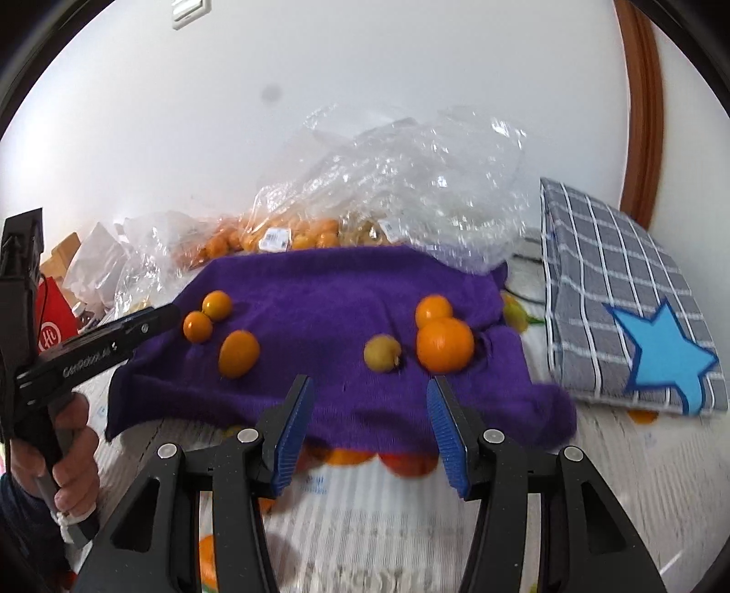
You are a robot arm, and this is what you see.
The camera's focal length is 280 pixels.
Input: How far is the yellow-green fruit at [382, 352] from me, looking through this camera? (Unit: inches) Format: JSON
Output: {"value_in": 7.8}
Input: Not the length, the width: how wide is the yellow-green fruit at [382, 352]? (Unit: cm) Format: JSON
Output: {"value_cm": 2.7}
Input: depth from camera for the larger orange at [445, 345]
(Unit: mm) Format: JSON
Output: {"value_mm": 185}
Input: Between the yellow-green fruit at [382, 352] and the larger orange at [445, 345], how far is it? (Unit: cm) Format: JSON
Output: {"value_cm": 4.5}
